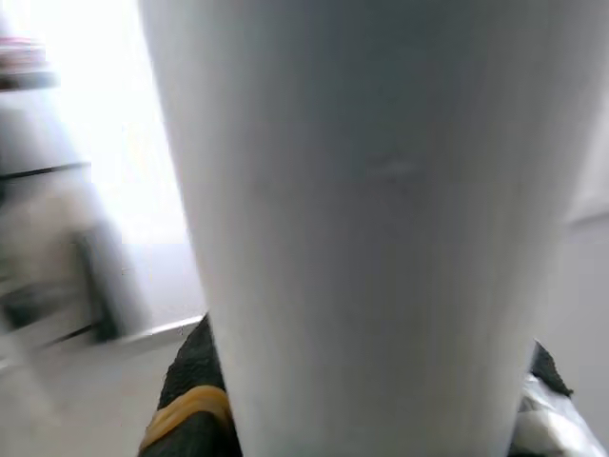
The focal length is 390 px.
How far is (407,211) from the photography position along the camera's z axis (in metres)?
0.06

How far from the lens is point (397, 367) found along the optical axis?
66 mm

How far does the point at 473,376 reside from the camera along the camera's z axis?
0.222 feet

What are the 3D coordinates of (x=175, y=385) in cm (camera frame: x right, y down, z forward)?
(-2.4, 3.0, 7.1)

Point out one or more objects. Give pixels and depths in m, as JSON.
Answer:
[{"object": "tube", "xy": [382, 219], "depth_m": 0.057}]

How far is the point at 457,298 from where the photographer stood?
0.06 metres

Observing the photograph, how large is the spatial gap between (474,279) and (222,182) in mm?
43

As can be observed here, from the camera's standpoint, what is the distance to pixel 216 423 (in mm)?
66

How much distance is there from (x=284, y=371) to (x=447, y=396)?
3.0cm

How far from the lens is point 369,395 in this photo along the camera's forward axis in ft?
0.22

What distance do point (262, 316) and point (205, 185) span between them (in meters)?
0.02

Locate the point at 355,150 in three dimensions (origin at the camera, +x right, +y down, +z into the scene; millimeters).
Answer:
(7, -10, 55)

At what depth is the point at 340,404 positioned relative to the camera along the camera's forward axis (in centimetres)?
6.9

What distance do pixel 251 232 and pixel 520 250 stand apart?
45 mm

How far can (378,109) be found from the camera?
54 millimetres
